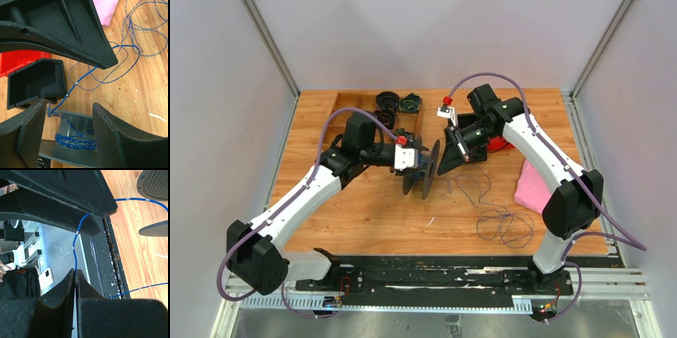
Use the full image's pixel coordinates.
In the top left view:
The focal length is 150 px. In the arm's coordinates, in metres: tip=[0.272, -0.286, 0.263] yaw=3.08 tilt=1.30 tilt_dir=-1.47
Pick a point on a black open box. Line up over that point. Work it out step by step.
Black open box: at (34, 84)
Spot straight below the gripper: (124, 129)
Error right in the image ≈ -0.284 m
Error up in the image ≈ 0.159 m
Image right, in the arm's axes = (cos(yaw), sin(yaw)) = (cos(3.08), sin(3.08)) = (-0.998, 0.062)
Image up, in the arm's axes = (-sin(yaw), cos(yaw)) = (-0.062, -0.998)
Move = error right × image right + error up × image up = -0.284 × (-0.998, 0.062) + 0.159 × (-0.062, -0.998) = (0.274, -0.176) m
Target = tip + move = (0.272, -0.286) + (0.274, -0.176) = (0.546, -0.462) m
Distance to move = √(0.274² + (-0.176)²) = 0.326 m
Already lined up (within 0.02 m)? 0.326 ≥ 0.02, so no
